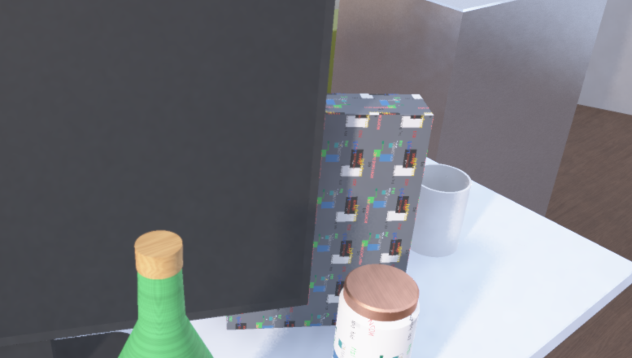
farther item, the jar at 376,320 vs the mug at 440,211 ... The mug
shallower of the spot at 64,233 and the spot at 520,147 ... The spot at 64,233
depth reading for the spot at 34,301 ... 624mm
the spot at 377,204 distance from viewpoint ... 747mm
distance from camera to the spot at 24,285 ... 612mm
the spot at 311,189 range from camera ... 650mm
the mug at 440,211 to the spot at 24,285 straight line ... 537mm
